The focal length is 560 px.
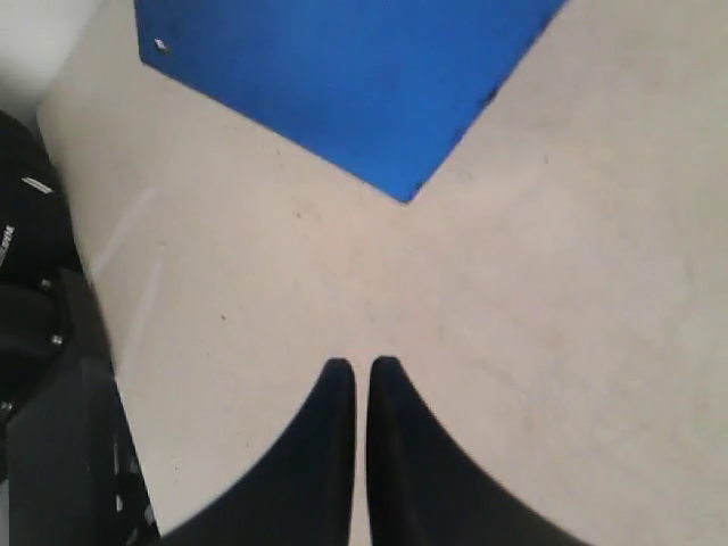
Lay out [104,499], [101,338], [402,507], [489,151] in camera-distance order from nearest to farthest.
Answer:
[402,507] → [489,151] → [104,499] → [101,338]

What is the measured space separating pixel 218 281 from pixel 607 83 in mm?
277

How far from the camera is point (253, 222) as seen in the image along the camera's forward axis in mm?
405

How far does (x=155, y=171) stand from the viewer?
0.526m

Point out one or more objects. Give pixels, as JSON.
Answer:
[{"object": "binder", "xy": [364, 79]}]

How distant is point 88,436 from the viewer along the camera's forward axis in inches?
15.48

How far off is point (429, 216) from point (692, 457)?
164 mm

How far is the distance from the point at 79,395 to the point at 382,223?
0.258 meters

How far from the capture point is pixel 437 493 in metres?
0.070

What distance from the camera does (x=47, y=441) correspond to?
0.416 m

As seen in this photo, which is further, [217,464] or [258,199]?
[258,199]

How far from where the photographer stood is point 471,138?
31.2cm

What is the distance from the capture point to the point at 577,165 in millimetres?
268

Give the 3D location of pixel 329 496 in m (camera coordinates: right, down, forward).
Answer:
(-0.004, 0.030, 0.069)

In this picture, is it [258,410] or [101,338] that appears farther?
[101,338]

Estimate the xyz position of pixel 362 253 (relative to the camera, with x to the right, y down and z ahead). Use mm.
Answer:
(0, 2, 331)

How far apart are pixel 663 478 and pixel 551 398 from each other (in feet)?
0.158

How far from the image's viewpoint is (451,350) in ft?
0.894
